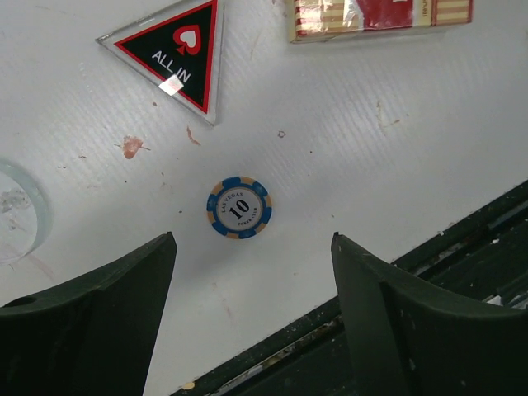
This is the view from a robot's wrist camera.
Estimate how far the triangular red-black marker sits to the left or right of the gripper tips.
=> My estimate is 3.9 cm left.
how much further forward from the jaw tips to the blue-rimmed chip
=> That'd be 4.5 cm.
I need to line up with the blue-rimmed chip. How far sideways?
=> Close to 1.0 cm left.
